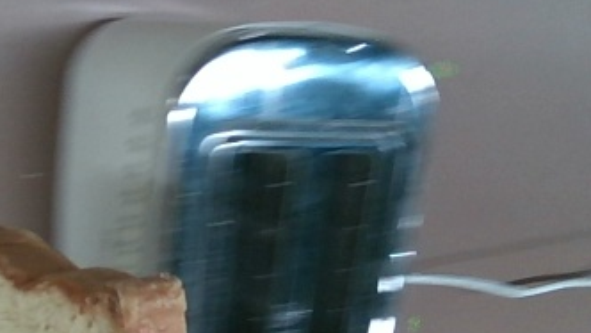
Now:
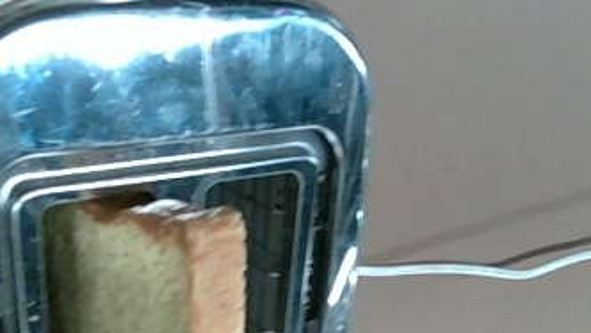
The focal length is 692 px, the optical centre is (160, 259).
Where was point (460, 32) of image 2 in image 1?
[475, 93]
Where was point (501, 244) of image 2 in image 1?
[507, 268]
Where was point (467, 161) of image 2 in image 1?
[476, 196]
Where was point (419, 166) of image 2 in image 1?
[438, 196]
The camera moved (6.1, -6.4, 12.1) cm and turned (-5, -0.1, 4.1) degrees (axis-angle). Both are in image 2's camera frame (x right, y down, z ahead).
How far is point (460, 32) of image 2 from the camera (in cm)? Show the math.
Same point in image 1: (475, 93)
Lens distortion: small
Without the rotation = (475, 93) rotated by (5, 0.1, -4.1) degrees = (470, 4)
Disparity in y = 4 - 32 = -28 px
Pixels from centre = 4 - 259 = -255 px
Depth = (focal length × move down - pixels from centre × move ahead) / disparity = (692 × (-6.4) - (-255) × 12.1) / (-28) = (-4428.8 - (-3085.5)) / (-28) = -1343.3 / (-28) = 48.0 cm
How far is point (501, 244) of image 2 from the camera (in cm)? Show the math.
Same point in image 1: (507, 268)
Lens distortion: small
Without the rotation = (507, 268) rotated by (5, 0.1, -4.1) degrees = (508, 182)
Disparity in y = 182 - 244 = -62 px
Pixels from centre = 182 - 259 = -77 px
Depth = (focal length × move down - pixels from centre × move ahead) / disparity = (692 × (-6.4) - (-77) × 12.1) / (-62) = (-4428.8 - (-931.7)) / (-62) = -3497.1 / (-62) = 56.4 cm
